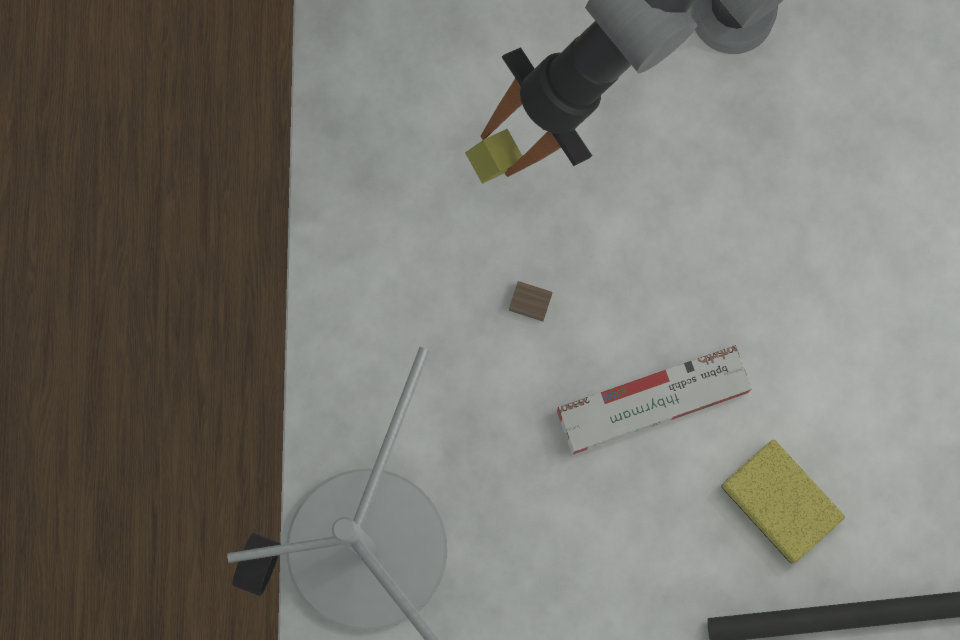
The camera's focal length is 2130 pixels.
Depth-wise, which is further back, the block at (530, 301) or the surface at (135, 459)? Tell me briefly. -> The surface at (135, 459) is the more distant one.
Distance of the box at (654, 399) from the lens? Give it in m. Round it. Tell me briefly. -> 2.1 m or so.
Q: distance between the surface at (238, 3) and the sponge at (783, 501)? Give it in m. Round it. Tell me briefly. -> Approximately 1.4 m.
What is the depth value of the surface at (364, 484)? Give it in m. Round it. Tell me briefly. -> It's 2.1 m away.
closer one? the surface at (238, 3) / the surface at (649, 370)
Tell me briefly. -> The surface at (649, 370).
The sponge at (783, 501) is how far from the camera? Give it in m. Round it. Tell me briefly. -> 2.1 m from the camera.
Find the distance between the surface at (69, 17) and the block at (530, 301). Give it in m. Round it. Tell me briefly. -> Close to 1.3 m.
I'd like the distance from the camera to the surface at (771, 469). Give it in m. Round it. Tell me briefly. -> The surface at (771, 469) sits about 2.1 m away.
